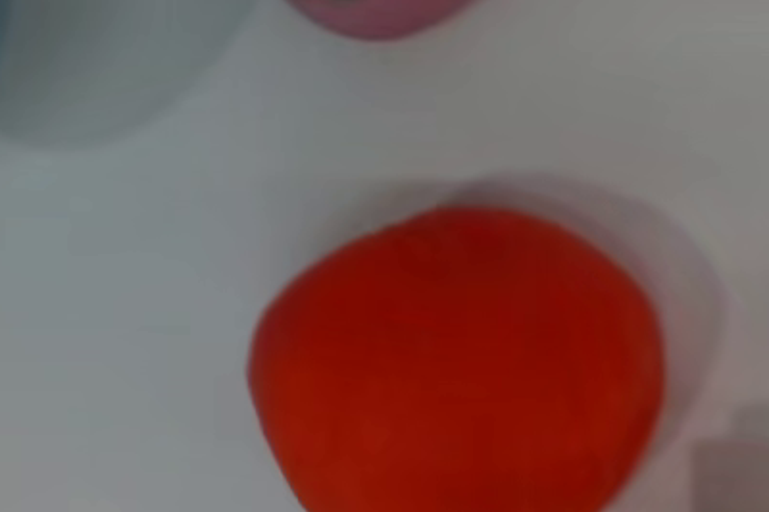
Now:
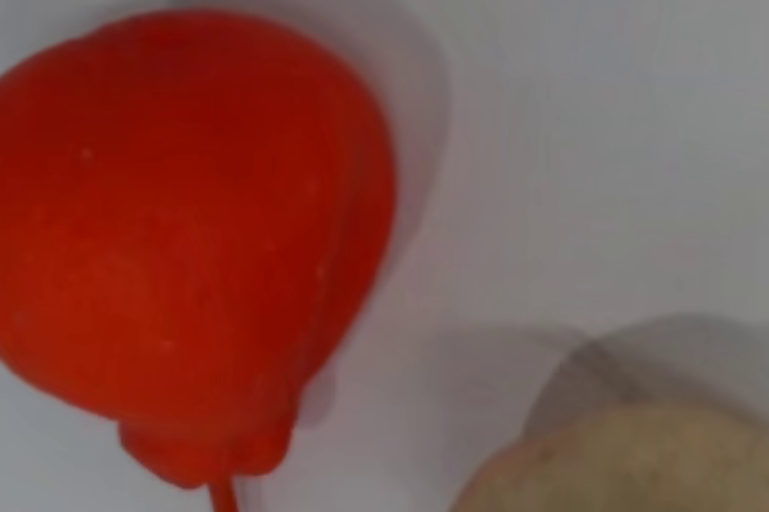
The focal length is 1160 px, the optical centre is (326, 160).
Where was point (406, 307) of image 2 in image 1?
[660, 503]
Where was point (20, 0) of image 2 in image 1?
[318, 164]
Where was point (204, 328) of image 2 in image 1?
[516, 510]
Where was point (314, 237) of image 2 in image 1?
[616, 441]
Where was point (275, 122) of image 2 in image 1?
[589, 331]
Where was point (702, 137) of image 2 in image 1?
out of view
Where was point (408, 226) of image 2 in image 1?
[670, 429]
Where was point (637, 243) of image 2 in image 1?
out of view
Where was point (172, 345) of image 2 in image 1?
out of view
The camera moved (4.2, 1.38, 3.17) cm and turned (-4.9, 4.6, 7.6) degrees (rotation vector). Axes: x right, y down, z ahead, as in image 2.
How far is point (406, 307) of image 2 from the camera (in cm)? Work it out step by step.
Same point in image 1: (660, 503)
Lens distortion: small
Corrected for the turn = (660, 503) rotated by (4.9, -4.6, -7.6) degrees = (590, 353)
Shift in x = 590 - 406 = 184 px
Pixels from centre = 590 - 326 = 264 px
Depth = (focal length * move right - pixels from centre * move ahead) / shift = (1160 * 4.2 - 264 * 3.17) / 184 = (4872 - 836.88) / 184 = 4035.12 / 184 = 21.9 cm
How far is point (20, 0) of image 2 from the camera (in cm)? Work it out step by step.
Same point in image 1: (318, 164)
Lens distortion: small
Corrected for the turn = (318, 164) rotated by (4.9, -4.6, -7.6) degrees = (219, 72)
Shift in x = 219 - 20 = 199 px
Pixels from centre = 219 - 326 = -107 px
Depth = (focal length * move right - pixels from centre * move ahead) / shift = (1160 * 4.2 - (-107) * 3.17) / 199 = (4872 - (-339.19)) / 199 = 5211.19 / 199 = 26.2 cm
